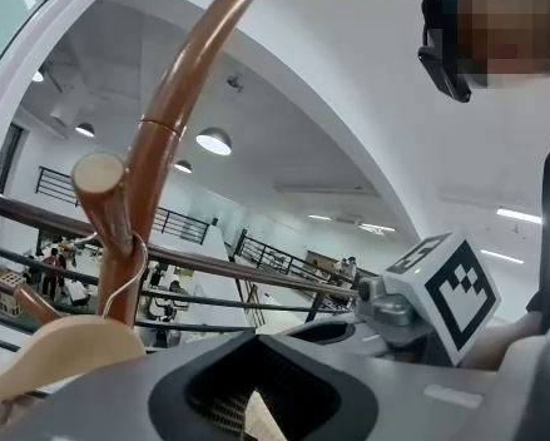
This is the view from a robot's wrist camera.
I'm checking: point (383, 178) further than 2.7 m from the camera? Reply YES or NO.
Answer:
NO
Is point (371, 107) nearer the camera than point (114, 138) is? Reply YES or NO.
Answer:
YES
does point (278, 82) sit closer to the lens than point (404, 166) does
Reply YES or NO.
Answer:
YES
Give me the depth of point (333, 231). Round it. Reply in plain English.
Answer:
The range from the camera to point (333, 231) is 7.9 m.
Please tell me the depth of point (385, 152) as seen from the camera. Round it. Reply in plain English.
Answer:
The photo places point (385, 152) at a depth of 1.8 m.
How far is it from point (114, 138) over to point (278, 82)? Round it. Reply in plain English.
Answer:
Point (114, 138) and point (278, 82) sit about 6.1 m from each other.
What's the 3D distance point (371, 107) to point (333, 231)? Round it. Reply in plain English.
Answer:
A string stretched from point (371, 107) to point (333, 231) would measure 6.7 m.
